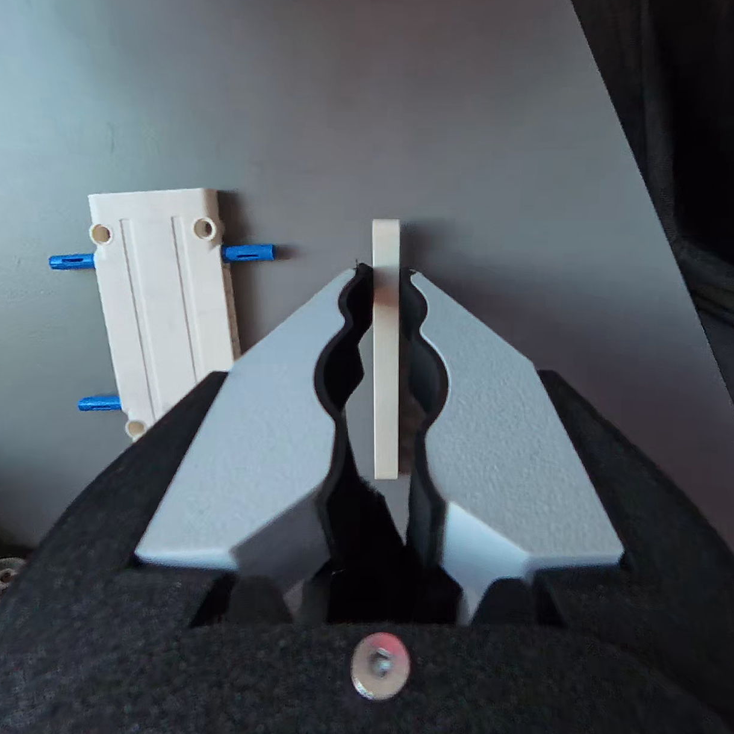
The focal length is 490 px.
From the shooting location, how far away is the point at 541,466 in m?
0.08

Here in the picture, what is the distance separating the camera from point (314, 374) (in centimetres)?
9.6

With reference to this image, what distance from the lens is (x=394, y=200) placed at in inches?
5.78

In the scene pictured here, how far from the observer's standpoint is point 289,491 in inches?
2.93

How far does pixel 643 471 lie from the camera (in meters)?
0.07

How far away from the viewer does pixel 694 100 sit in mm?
194

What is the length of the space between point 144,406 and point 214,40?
0.382 feet

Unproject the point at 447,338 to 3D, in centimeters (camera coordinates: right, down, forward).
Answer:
(1.8, -0.7, 10.5)

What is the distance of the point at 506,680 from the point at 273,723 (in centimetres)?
2.3

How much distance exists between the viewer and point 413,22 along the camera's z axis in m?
0.13

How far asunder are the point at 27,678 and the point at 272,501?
3.1cm

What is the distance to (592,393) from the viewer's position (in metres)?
0.16

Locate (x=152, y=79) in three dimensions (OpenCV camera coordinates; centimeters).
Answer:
(-6.4, -8.7, 14.3)

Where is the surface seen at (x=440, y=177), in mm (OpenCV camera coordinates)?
(23, -58, 144)

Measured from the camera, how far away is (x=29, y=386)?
6.95 inches
